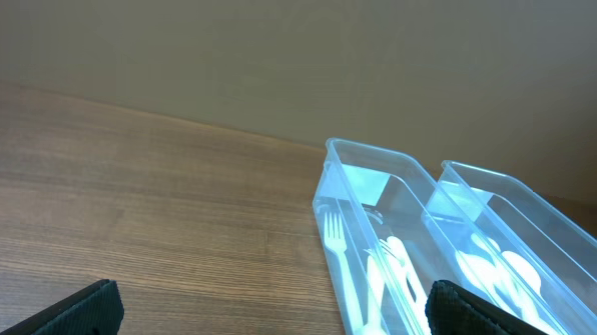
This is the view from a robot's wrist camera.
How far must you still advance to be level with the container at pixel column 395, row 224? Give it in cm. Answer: 33.4 centimeters
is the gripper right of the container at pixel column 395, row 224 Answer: no
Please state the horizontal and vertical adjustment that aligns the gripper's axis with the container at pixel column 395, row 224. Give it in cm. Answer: right 17.5 centimeters; down 19.8 centimeters
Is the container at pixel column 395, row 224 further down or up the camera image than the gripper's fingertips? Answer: up
